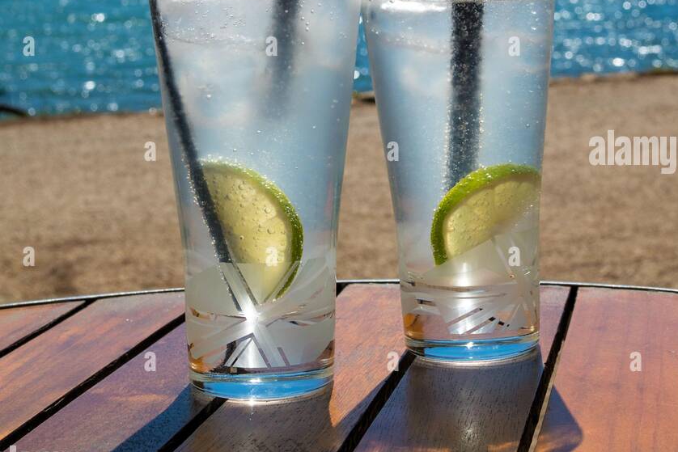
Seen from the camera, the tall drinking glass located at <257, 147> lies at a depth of 52.3 centimeters.
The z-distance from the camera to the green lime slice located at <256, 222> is 52.0 centimeters.
